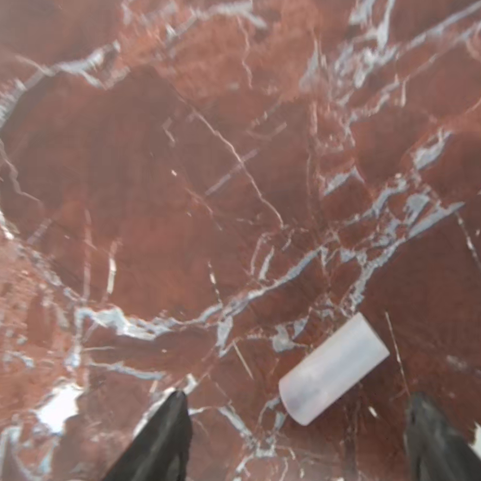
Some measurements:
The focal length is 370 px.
The loose translucent pen cap appears at a camera distance of 12.0 cm.
At full length, the loose translucent pen cap measures close to 4.0 cm.
